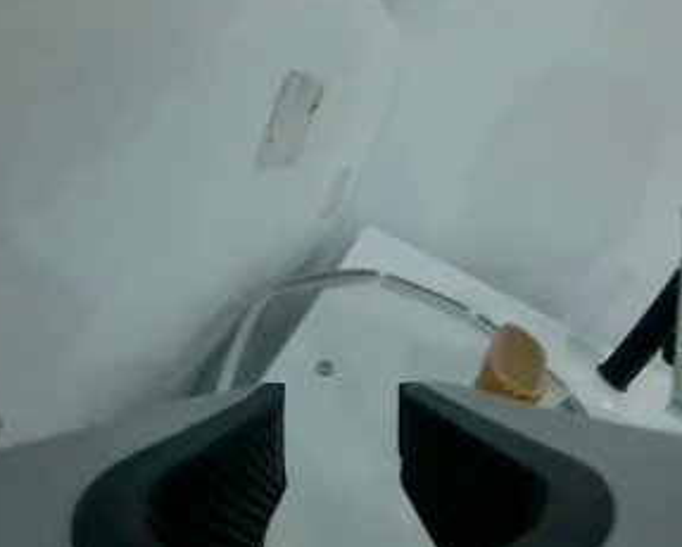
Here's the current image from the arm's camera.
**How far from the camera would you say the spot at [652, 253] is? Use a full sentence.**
The estimated depth of the spot at [652, 253] from the camera is 38.6 cm.

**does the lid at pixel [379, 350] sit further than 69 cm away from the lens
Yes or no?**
No.

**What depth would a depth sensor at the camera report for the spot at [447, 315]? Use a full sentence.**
The distance between the camera and the spot at [447, 315] comes out to 35.7 cm.

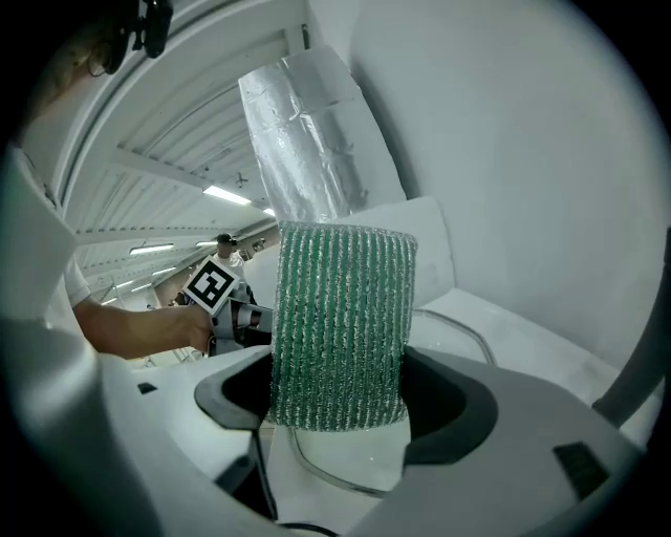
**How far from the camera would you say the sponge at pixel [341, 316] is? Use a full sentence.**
The estimated depth of the sponge at pixel [341, 316] from the camera is 9.1 cm.

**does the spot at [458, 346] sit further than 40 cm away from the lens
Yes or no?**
No.

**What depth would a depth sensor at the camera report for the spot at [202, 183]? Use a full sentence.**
The distance between the camera and the spot at [202, 183] comes out to 179.9 cm.

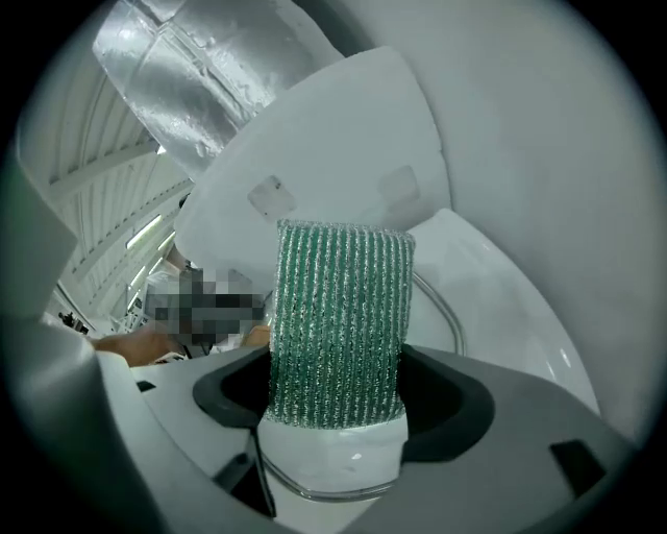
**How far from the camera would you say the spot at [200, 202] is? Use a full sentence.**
The estimated depth of the spot at [200, 202] from the camera is 20.3 cm.

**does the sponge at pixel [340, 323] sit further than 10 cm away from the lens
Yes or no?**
No.

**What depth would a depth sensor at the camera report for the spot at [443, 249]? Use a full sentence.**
The distance between the camera and the spot at [443, 249] comes out to 16.3 cm.

